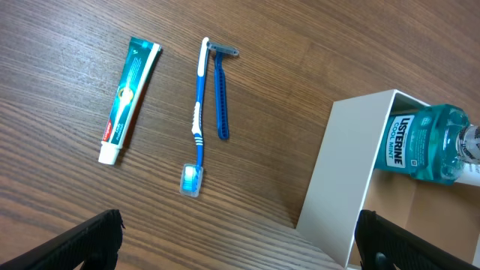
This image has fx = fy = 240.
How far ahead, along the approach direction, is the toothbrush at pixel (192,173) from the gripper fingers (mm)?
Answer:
163 millimetres.
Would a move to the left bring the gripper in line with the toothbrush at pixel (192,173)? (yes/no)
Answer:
Yes.
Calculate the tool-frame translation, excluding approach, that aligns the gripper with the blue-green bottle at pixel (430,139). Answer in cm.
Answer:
Right by 17.7 centimetres; down by 2.9 centimetres.
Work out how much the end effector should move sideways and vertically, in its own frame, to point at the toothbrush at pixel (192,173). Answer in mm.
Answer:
Left by 55 millimetres; down by 91 millimetres.
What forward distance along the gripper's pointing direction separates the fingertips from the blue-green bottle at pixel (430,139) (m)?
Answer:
0.129 metres.
